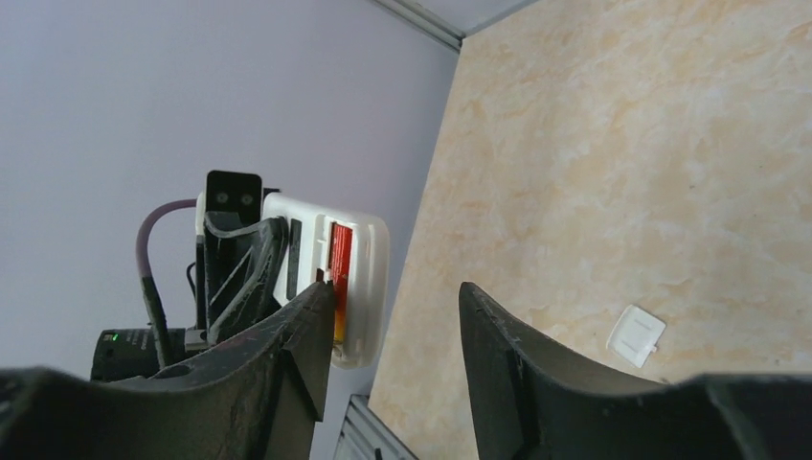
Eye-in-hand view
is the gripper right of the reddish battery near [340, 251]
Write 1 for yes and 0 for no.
1

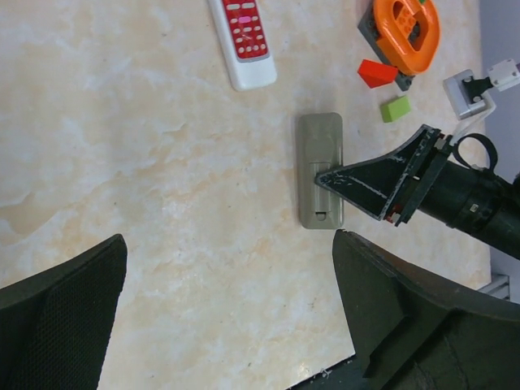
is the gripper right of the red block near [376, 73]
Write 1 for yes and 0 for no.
0

